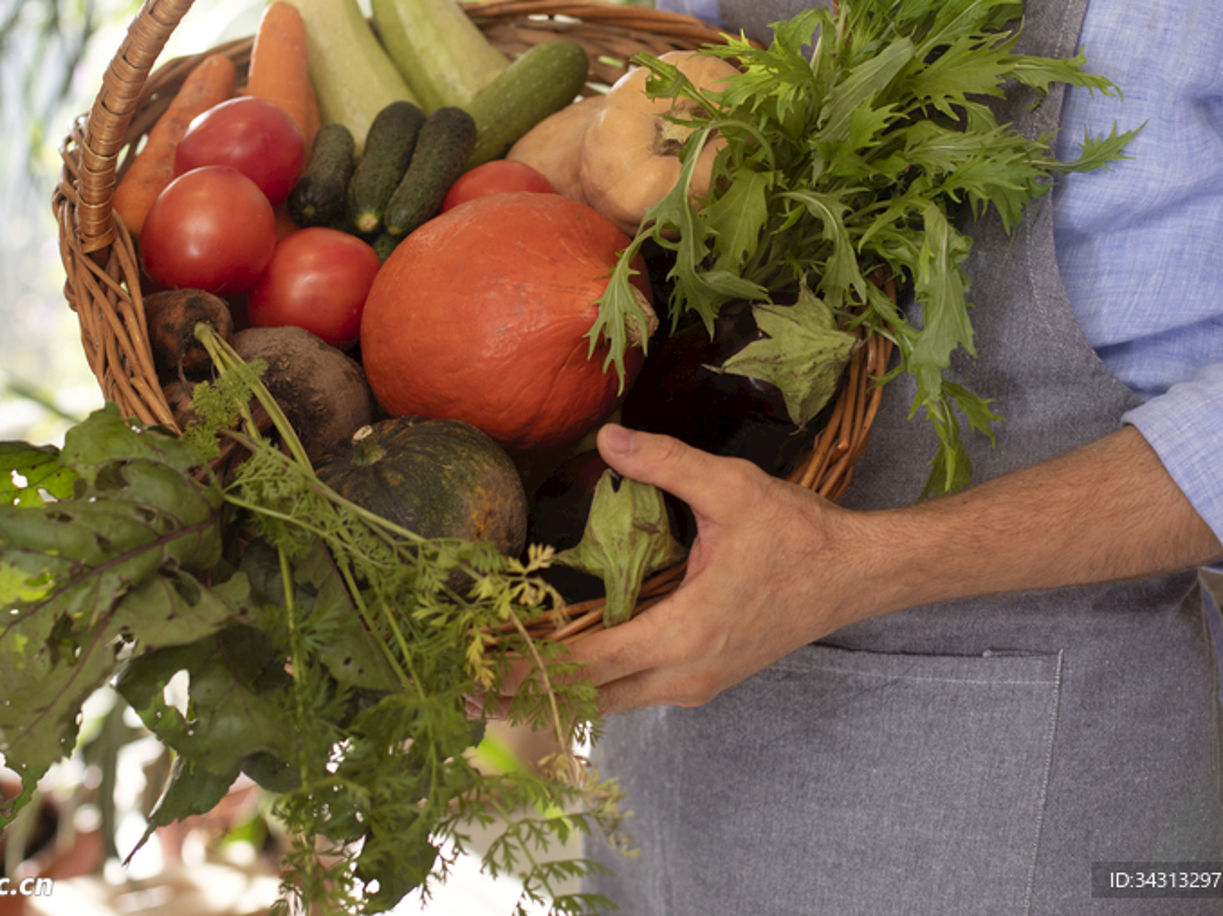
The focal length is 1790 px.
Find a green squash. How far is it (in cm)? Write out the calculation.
Location: (433, 480)
Edge pixels: (334, 451), (524, 509)
Apparent size = sqrt((524 - 334)^2 + (509 - 451)^2) = 199 px
Physical size: about 9.1 cm
Distance = focal length * physical size / apparent size = 1790 * 9.1 / 199 = 81.9 cm
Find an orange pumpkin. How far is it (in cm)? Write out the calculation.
Location: (500, 318)
Edge pixels: (370, 384), (625, 244)
Apparent size = sqrt((625 - 370)^2 + (384 - 244)^2) = 291 px
Physical size: about 14.4 cm
Distance = focal length * physical size / apparent size = 1790 * 14.4 / 291 = 88.6 cm
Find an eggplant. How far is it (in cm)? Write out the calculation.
Location: (717, 395)
Edge pixels: (648, 350), (807, 455)
Apparent size = sqrt((807 - 648)^2 + (455 - 350)^2) = 191 px
Physical size: about 9.7 cm
Distance = focal length * physical size / apparent size = 1790 * 9.7 / 191 = 90.9 cm
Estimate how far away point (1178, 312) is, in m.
0.932
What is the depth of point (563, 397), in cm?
89.0
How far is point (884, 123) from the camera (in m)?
0.886
